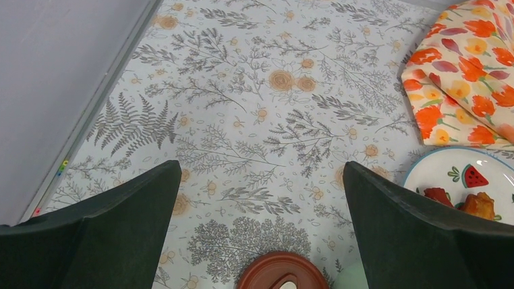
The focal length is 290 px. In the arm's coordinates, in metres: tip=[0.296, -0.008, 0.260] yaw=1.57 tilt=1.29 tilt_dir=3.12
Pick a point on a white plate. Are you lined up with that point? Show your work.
White plate: pixel (436, 171)
Spot straight below the gripper: (254, 222)
Error right in the image ≈ 0.257 m
Error up in the image ≈ 0.069 m
Image right, in the arm's axes = (cos(yaw), sin(yaw)) = (cos(1.57), sin(1.57)) = (0.001, 1.000)
Image up, in the arm's axes = (-sin(yaw), cos(yaw)) = (-1.000, 0.001)
Move = error right × image right + error up × image up = 0.257 × (0.001, 1.000) + 0.069 × (-1.000, 0.001) = (-0.069, 0.257) m
Goal = tip + move = (0.296, -0.008) + (-0.069, 0.257) = (0.227, 0.249) m
Length of the move = √((-0.069)² + 0.257²) = 0.266 m
Lined up (within 0.02 m)? 0.266 ≥ 0.02, so no
